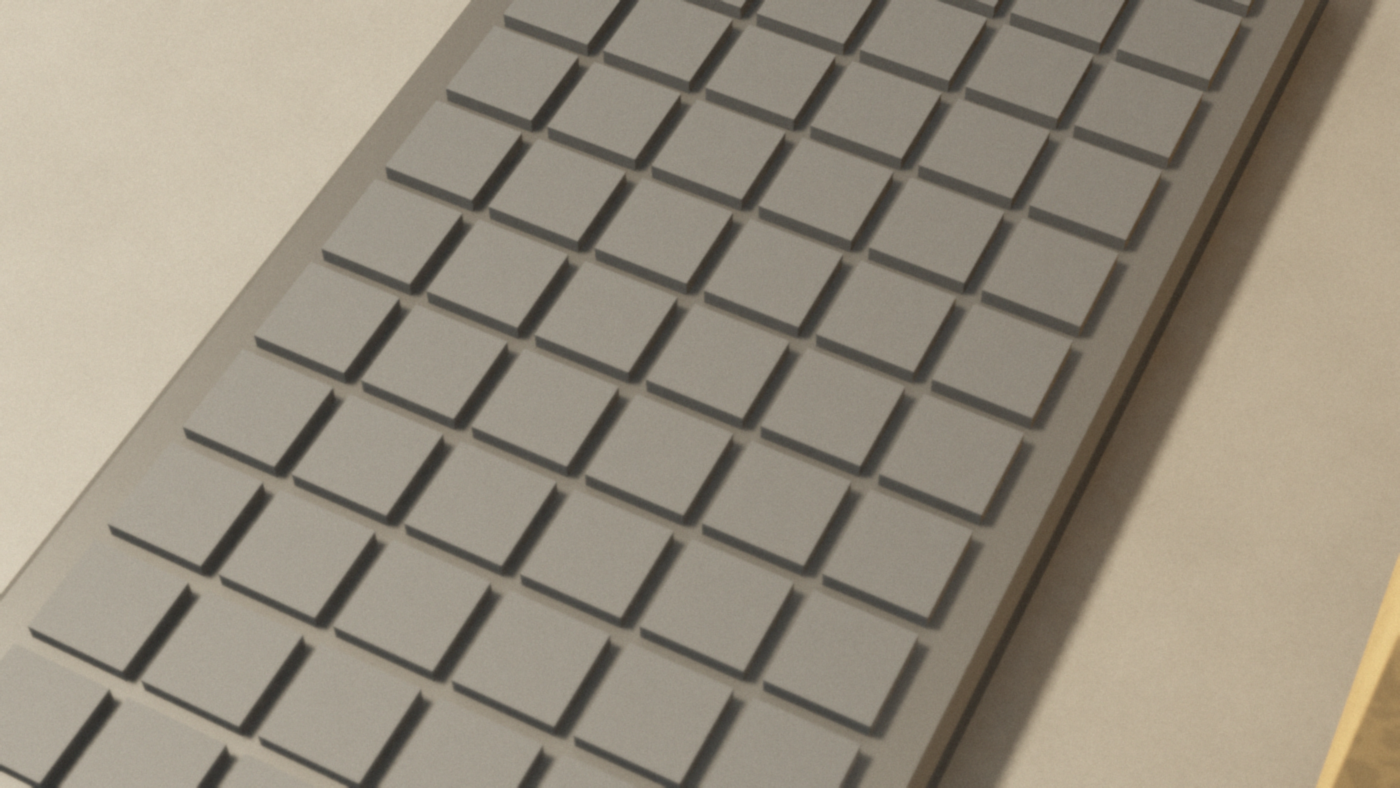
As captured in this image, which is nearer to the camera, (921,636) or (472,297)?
(921,636)

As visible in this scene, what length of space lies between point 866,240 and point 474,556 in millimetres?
83

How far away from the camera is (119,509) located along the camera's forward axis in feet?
1.129

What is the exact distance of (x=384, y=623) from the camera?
1.090 feet

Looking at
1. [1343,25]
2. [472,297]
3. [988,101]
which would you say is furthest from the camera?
[1343,25]

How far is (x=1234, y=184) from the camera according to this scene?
15.50 inches

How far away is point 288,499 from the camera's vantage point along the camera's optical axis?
1.131 feet

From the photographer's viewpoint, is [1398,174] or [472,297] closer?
[472,297]

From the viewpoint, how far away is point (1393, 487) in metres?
0.364

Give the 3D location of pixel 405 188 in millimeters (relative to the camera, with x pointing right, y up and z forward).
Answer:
(-47, 33, 384)

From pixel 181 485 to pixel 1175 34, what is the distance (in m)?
0.178

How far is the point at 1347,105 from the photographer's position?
0.411m

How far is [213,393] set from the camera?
0.356 m

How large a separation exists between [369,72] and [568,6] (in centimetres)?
4.0

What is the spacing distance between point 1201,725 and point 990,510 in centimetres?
4.2

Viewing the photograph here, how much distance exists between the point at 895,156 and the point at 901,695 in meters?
0.096

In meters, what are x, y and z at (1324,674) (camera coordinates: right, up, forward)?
(0.090, -0.040, 0.345)

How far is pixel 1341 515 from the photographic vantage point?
1.185ft

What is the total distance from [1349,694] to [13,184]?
23.1cm

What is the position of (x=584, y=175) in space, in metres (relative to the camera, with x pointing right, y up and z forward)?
(-0.018, 0.035, 0.381)

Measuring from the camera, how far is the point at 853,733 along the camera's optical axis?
32.5 centimetres

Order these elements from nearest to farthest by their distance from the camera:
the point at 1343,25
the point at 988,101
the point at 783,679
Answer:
the point at 783,679 < the point at 988,101 < the point at 1343,25
